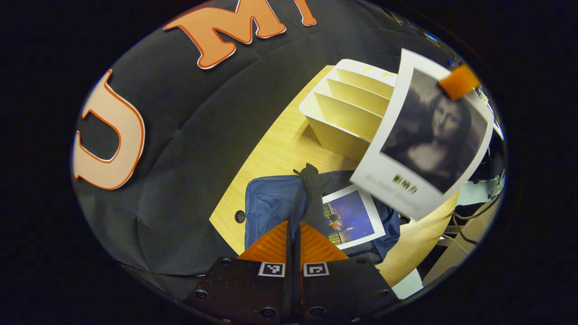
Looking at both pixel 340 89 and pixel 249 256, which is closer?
pixel 249 256

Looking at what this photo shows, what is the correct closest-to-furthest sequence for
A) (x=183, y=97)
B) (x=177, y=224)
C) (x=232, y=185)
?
(x=183, y=97)
(x=177, y=224)
(x=232, y=185)

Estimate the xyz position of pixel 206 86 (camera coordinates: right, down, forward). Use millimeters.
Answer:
(-210, -230, 274)

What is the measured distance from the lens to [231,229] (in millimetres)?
505

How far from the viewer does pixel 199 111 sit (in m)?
0.304

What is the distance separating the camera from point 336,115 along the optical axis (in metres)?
0.401

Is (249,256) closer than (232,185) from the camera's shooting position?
Yes

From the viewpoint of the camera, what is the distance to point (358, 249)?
0.898 feet

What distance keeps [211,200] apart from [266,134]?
15.77 inches

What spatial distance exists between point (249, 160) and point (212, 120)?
272 millimetres

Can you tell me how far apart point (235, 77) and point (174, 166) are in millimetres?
339

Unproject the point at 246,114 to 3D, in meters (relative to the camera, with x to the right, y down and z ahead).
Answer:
(-0.144, -0.201, 0.458)

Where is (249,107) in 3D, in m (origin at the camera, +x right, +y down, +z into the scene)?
(-0.130, -0.229, 0.448)

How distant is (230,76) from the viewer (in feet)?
1.021

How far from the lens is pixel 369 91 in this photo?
12.25 inches

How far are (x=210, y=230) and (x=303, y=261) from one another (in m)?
0.657

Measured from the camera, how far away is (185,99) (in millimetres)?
250

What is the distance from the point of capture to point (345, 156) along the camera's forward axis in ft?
1.426

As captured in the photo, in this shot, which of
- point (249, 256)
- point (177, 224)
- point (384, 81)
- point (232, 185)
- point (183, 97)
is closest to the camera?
point (249, 256)

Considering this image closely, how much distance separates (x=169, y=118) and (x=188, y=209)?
1.234 ft

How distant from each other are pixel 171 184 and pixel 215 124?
25.0 centimetres

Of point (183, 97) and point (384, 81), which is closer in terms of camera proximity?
point (183, 97)

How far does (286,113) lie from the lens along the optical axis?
2.006ft
